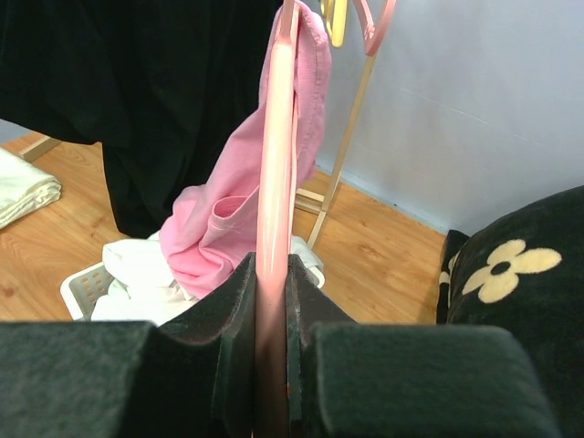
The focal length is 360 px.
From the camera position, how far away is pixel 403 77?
661mm

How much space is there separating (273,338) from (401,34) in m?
0.66

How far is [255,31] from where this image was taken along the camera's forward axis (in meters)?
0.58

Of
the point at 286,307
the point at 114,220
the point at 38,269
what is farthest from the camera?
the point at 114,220

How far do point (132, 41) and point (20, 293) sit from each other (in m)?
0.39

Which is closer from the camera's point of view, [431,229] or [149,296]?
[149,296]

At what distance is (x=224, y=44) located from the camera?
21.85 inches

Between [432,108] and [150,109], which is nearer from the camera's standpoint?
[150,109]

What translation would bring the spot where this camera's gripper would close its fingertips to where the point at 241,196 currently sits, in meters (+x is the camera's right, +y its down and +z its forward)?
(-0.046, -0.042, 0.242)

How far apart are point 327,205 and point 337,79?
0.27m

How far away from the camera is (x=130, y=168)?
523 millimetres

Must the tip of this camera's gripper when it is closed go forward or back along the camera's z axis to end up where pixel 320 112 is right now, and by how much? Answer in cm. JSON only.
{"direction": "forward", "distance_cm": 2.3}

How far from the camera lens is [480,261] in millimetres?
479

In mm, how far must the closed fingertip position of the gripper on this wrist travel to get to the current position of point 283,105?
64

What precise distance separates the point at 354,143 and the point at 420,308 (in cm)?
38.1

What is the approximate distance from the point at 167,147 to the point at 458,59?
19.82 inches

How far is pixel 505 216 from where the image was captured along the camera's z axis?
1.809 feet

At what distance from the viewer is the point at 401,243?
0.72m

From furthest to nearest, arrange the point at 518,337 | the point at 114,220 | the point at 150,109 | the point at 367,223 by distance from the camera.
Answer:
the point at 367,223
the point at 114,220
the point at 150,109
the point at 518,337

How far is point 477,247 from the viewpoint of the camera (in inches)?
20.66

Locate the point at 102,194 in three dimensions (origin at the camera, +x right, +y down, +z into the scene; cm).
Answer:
(-35.8, -4.2, 67.6)

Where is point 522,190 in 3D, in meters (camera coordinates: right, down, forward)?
(0.434, -0.049, 0.655)

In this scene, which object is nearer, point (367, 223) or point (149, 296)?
point (149, 296)

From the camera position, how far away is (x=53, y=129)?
0.47 m

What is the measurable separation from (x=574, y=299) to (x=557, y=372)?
8.3 cm

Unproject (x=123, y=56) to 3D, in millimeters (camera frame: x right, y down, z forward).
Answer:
(-214, -207, 454)

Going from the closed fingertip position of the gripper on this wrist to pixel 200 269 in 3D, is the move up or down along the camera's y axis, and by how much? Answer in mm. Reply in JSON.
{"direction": "down", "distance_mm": 39}
